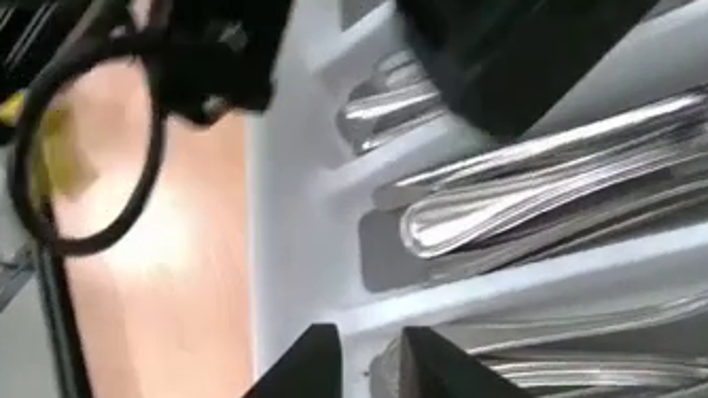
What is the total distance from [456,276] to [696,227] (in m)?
0.088

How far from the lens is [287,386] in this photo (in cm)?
7.7

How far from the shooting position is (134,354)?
0.376 metres

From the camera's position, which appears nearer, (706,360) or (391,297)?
(706,360)

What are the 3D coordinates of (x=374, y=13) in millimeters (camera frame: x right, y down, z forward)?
(8, -75, 285)

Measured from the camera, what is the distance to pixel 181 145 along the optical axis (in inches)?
15.32

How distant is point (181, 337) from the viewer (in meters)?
0.354

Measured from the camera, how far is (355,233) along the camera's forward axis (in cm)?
29.3

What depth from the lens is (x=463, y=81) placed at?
11.4 centimetres

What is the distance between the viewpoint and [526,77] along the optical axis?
0.117 m

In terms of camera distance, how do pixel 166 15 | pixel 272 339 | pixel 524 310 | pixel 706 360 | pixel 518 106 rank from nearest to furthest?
pixel 518 106 → pixel 166 15 → pixel 706 360 → pixel 524 310 → pixel 272 339

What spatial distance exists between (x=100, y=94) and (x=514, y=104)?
398 mm

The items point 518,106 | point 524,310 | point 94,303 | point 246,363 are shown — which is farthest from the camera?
point 94,303

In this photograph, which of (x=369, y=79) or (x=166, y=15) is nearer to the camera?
(x=166, y=15)

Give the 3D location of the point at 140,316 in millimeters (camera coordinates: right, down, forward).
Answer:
(-121, 67, 381)

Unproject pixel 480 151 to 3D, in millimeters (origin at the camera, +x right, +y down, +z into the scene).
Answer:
(44, -16, 245)

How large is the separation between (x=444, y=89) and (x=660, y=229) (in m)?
0.116

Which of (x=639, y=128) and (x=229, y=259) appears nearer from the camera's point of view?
(x=639, y=128)

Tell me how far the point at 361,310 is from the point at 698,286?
0.131 meters

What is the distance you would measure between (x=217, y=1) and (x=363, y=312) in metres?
0.140

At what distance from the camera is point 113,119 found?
0.443 metres

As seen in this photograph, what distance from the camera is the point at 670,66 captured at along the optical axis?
0.201 meters

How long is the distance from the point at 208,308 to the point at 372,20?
0.163 meters
